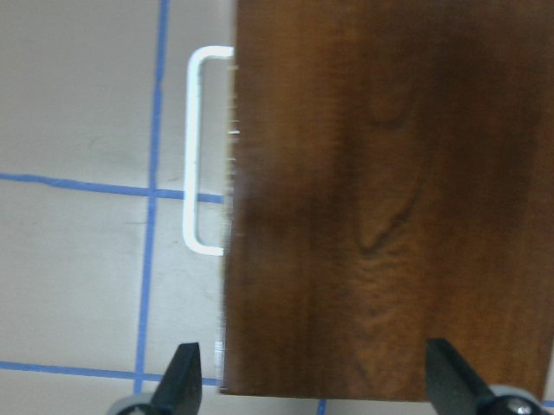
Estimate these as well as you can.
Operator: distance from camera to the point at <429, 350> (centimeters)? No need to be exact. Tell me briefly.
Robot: Relative to the camera, the point at <429, 350> sits at a depth of 14 cm.
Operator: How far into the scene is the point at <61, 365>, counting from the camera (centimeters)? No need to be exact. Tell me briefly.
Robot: The point at <61, 365> has a depth from the camera of 50 cm.
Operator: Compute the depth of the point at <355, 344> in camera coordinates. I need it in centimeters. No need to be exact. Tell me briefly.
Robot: The distance from the camera to the point at <355, 344> is 30 cm.
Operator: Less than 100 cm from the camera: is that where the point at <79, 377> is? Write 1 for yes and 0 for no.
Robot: 1
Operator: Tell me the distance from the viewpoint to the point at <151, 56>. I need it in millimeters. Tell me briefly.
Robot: In this image, the depth of the point at <151, 56> is roughly 456 mm.
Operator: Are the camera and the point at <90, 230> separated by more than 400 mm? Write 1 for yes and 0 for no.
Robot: 1
